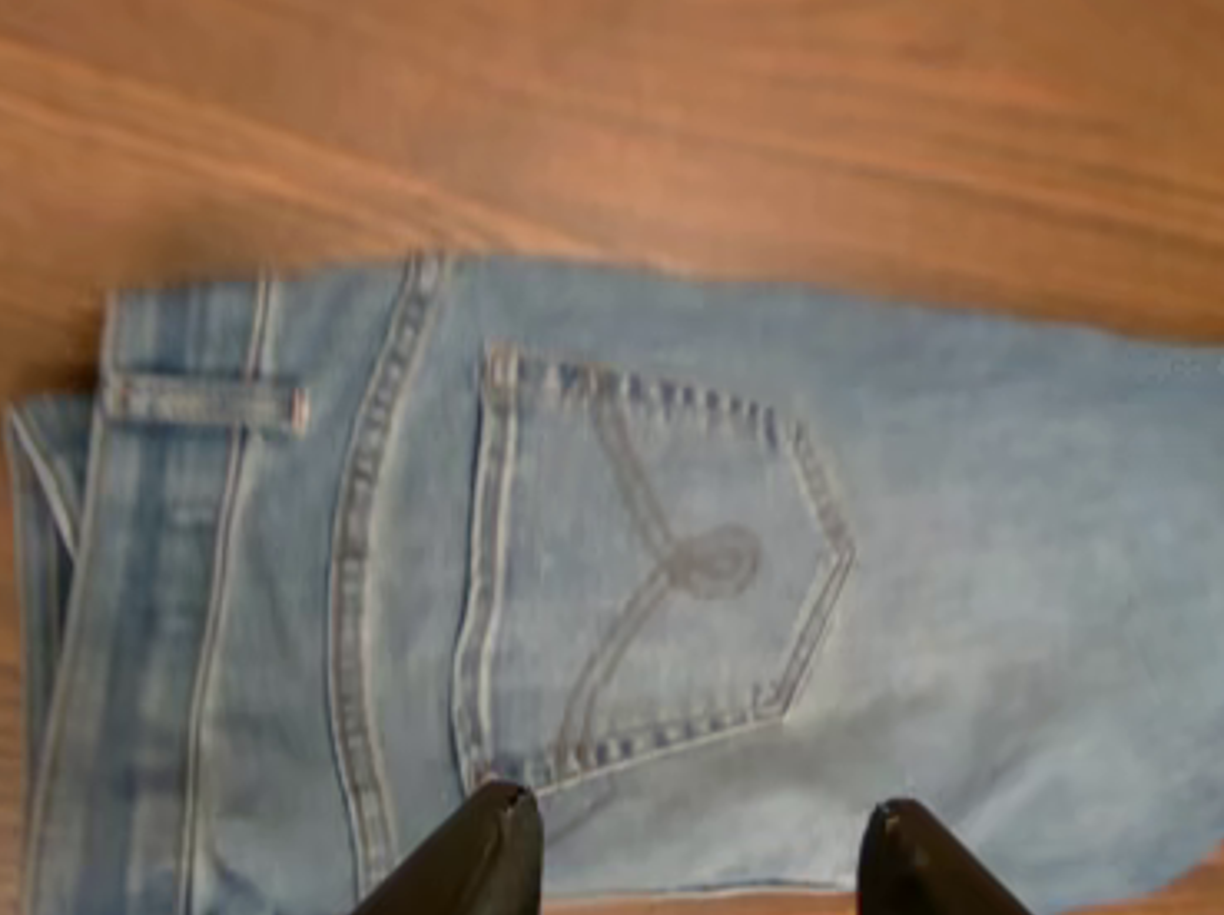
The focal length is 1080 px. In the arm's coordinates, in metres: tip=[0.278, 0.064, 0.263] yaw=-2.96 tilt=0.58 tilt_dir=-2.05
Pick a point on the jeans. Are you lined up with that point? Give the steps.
Jeans: at (738, 558)
Going straight down, the gripper lands at: (393, 551)
Offset right in the picture ≈ 0.121 m
Offset up in the picture ≈ -0.006 m
Picture right, in the arm's axes = (cos(yaw), sin(yaw)) = (cos(-2.96), sin(-2.96)) = (-0.984, -0.181)
Picture up, in the arm's axes = (-sin(yaw), cos(yaw)) = (0.181, -0.984)
Move = offset right × picture right + offset up × picture up = 0.121 × (-0.984, -0.181) + (-0.006) × (0.181, -0.984) = (-0.120, -0.016) m
New position = tip + move = (0.278, 0.064) + (-0.120, -0.016) = (0.158, 0.048) m
Length of the move = √((-0.120)² + (-0.016)²) = 0.121 m
Lined up (within 0.02 m)? 0.121 ≥ 0.02, so no
